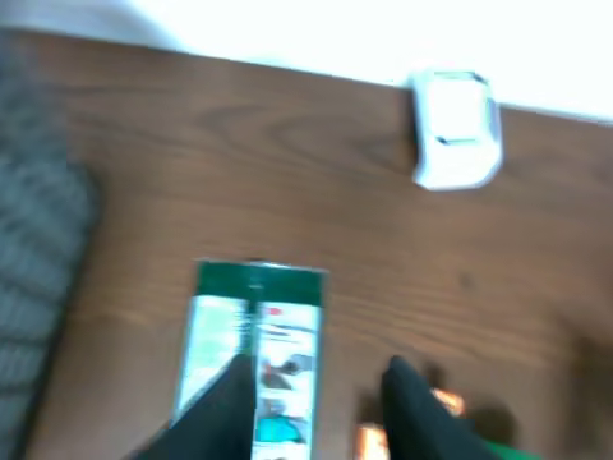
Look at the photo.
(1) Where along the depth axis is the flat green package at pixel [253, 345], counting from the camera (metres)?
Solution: 0.422m
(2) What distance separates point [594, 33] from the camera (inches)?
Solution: 18.2in
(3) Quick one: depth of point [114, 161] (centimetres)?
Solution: 48.9cm
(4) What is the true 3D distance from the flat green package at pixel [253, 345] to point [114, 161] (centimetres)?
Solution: 27.0cm
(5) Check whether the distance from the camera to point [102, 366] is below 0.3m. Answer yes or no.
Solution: no
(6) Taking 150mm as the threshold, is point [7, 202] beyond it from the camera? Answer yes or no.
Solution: yes
